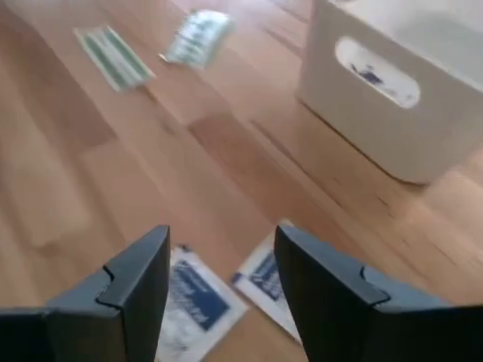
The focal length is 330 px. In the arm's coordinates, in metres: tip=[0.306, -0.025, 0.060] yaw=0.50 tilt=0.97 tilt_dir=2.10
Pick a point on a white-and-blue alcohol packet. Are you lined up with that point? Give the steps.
White-and-blue alcohol packet: at (206, 308)
Where the gripper would land if lowered straight down: (221, 300)
Offset right in the picture: about -0.008 m
Offset up in the picture: about -0.004 m
Picture right, in the arm's axes = (cos(yaw), sin(yaw)) = (cos(0.50), sin(0.50)) = (0.878, 0.479)
Picture up, in the arm's axes = (-sin(yaw), cos(yaw)) = (-0.479, 0.878)
Move = offset right * picture right + offset up * picture up = -0.008 * (0.878, 0.479) + (-0.004) * (-0.479, 0.878) = (-0.005, -0.007) m
Goal = tip + move = (0.306, -0.025) + (-0.005, -0.007) = (0.301, -0.032) m
Length of the move = sqrt((-0.005)^2 + (-0.007)^2) = 0.009 m
Lined up (within 0.02 m)? 0.009 < 0.02, so yes
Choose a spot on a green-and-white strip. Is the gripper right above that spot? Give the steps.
Green-and-white strip: at (115, 58)
Where the gripper would land if lowered straight down: (221, 300)
Offset right in the picture: about -0.086 m
Offset up in the picture: about 0.205 m
Picture right, in the arm's axes = (cos(yaw), sin(yaw)) = (cos(0.50), sin(0.50)) = (0.878, 0.479)
Picture up, in the arm's axes = (-sin(yaw), cos(yaw)) = (-0.479, 0.878)
Move = offset right * picture right + offset up * picture up = -0.086 * (0.878, 0.479) + 0.205 * (-0.479, 0.878) = (-0.174, 0.139) m
Goal = tip + move = (0.306, -0.025) + (-0.174, 0.139) = (0.132, 0.114) m
Length of the move = sqrt((-0.174)^2 + 0.139^2) = 0.223 m
Lined up (within 0.02 m)? 0.223 >= 0.02, so no
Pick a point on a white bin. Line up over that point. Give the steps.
White bin: at (369, 85)
Where the gripper would land if lowered straight down: (221, 300)
Offset right in the picture: about 0.093 m
Offset up in the picture: about 0.113 m
Picture right, in the arm's axes = (cos(yaw), sin(yaw)) = (cos(0.50), sin(0.50)) = (0.878, 0.479)
Picture up, in the arm's axes = (-sin(yaw), cos(yaw)) = (-0.479, 0.878)
Move = offset right * picture right + offset up * picture up = 0.093 * (0.878, 0.479) + 0.113 * (-0.479, 0.878) = (0.028, 0.144) m
Goal = tip + move = (0.306, -0.025) + (0.028, 0.144) = (0.334, 0.119) m
Length of the move = sqrt(0.028^2 + 0.144^2) = 0.147 m
Lined up to begin with (within 0.02 m)? 0.147 >= 0.02, so no
